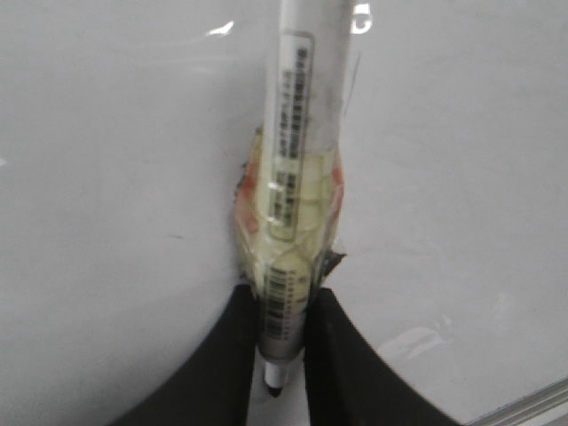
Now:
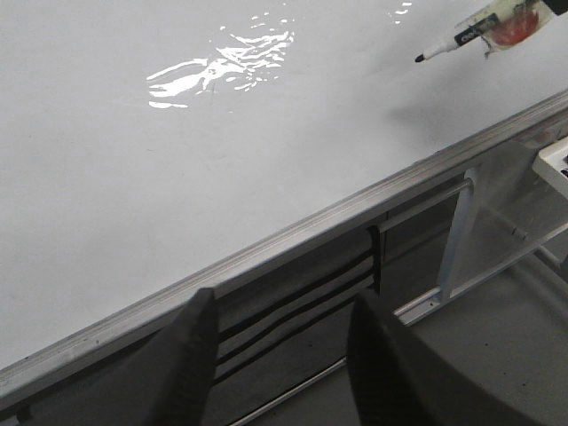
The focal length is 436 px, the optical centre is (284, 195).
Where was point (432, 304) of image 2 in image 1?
out of view
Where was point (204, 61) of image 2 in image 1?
out of view
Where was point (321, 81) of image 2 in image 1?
out of view
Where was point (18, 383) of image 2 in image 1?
out of view
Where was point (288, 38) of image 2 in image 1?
out of view
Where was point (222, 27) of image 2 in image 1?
out of view
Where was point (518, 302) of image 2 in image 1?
out of view
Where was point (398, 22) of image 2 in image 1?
out of view
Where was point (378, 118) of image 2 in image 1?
out of view
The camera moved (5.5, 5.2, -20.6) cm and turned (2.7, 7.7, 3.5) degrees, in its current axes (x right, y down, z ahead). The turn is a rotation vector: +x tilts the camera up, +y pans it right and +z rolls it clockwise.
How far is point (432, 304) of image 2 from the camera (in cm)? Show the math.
Same point in image 1: out of view, so can't triangulate
Depth ≈ 75.0 cm
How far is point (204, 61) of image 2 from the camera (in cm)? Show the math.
Same point in image 1: out of view, so can't triangulate
Depth ≈ 32.0 cm
